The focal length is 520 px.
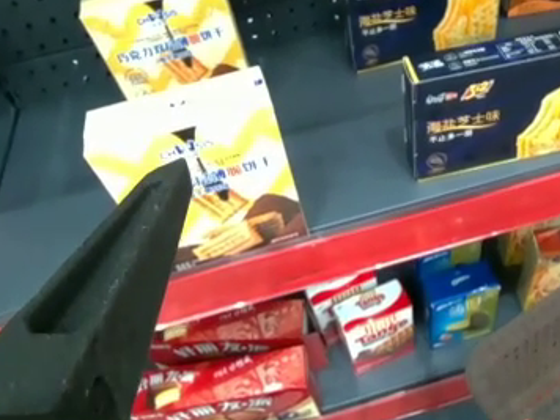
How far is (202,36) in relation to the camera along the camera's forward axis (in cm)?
45.2

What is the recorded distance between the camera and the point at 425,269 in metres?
0.718

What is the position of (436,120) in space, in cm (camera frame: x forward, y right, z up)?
(37.9, 11.9, 6.9)

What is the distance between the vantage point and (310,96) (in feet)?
1.724

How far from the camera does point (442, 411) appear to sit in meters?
0.760

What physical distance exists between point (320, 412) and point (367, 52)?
19.60 inches

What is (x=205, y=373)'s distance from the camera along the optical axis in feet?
2.264

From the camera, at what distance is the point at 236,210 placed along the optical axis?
37.1cm

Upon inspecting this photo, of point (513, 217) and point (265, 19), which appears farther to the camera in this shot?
point (265, 19)

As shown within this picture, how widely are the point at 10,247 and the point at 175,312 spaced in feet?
0.554

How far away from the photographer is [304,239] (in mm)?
409

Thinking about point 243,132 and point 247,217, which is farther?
point 247,217

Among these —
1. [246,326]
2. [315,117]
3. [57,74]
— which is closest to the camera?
[315,117]

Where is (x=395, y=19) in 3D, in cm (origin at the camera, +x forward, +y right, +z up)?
(49.0, 11.3, 18.7)

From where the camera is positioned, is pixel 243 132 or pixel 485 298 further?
pixel 485 298

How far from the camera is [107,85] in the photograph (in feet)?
1.974

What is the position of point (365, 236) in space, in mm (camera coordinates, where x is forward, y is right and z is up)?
(416, 70, -22)

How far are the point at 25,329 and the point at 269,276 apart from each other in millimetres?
344

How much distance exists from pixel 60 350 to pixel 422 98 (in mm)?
329

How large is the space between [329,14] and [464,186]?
27.6 centimetres

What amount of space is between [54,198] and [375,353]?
450 millimetres

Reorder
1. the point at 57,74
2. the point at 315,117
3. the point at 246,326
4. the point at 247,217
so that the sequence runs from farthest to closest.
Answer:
the point at 246,326 > the point at 57,74 > the point at 315,117 > the point at 247,217

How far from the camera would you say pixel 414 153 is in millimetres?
407
